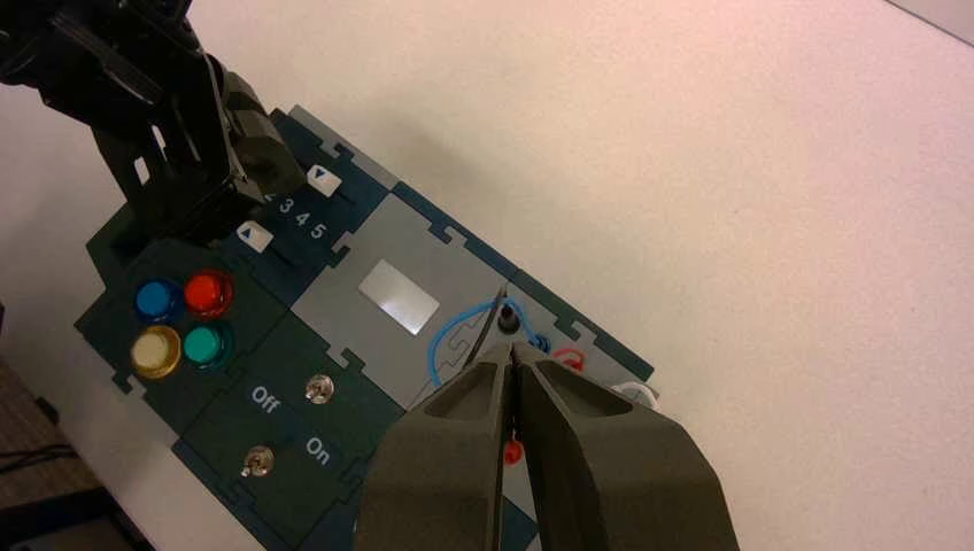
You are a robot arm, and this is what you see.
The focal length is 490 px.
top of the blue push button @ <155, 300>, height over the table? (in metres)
0.094 m
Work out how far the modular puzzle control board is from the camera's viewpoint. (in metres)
0.300 m
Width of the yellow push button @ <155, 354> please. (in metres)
0.029 m
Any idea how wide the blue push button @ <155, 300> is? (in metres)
0.026 m
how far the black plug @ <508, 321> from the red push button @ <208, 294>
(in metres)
0.187 m
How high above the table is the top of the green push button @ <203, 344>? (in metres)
0.095 m
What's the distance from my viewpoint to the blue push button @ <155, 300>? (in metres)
0.308 m
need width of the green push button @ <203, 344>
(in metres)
0.024 m
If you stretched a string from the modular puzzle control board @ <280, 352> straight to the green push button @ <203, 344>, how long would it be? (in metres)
0.047 m
